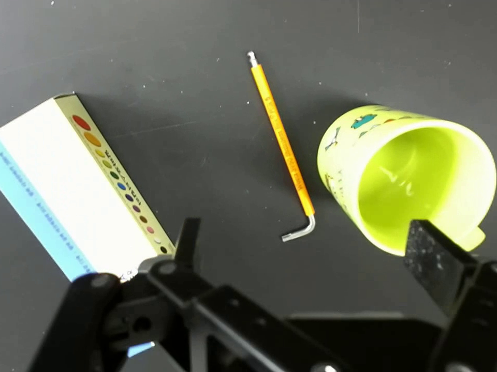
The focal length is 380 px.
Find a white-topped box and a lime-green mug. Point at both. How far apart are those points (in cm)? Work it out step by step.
White-topped box: at (78, 191), depth ≈ 27.6 cm
Lime-green mug: at (399, 175), depth ≈ 30.8 cm
Difference in the image plane ≈ 24.7 cm
Depth difference = 30.8 - 27.6 = 3.2 cm
Straight-line distance = sqrt(difference in the image plane^2 + depth difference^2) = sqrt(24.7^2 + 3.2^2) = 24.9 cm
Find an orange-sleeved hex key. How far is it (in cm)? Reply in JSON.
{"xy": [282, 139], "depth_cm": 30.8}
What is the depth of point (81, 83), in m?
0.294
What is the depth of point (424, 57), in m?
0.296
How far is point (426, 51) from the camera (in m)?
0.294
